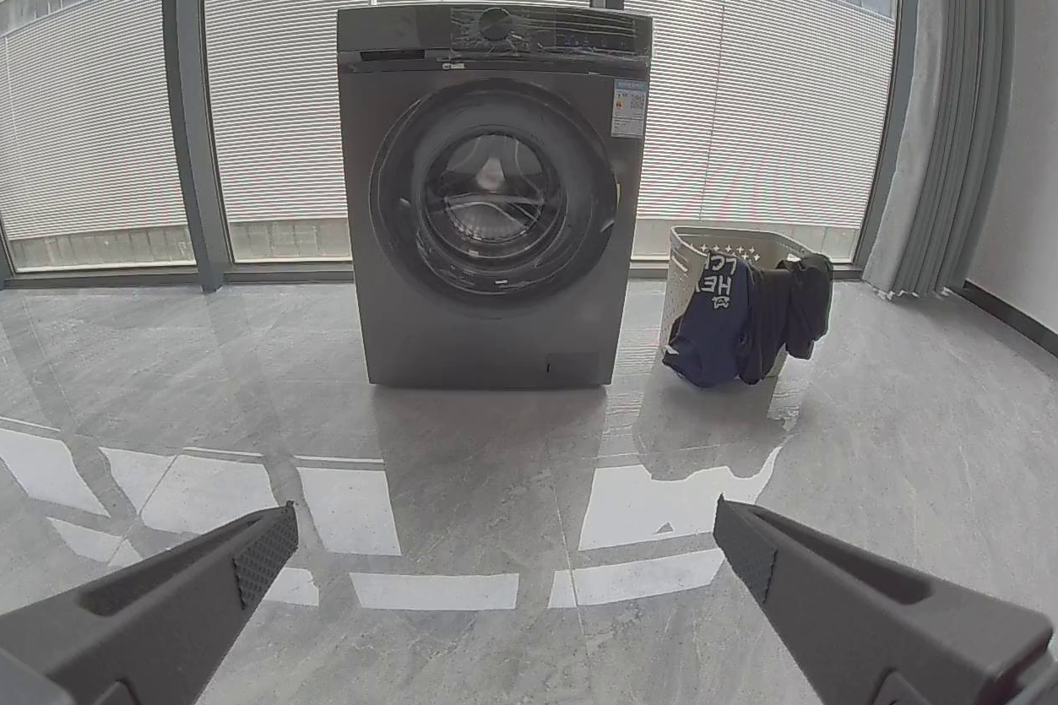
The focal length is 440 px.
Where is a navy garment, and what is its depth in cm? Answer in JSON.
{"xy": [708, 343], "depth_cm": 96.5}
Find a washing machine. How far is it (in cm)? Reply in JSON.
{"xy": [488, 127], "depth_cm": 80.1}
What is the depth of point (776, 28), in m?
1.412
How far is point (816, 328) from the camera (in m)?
0.946
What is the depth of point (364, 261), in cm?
90.4
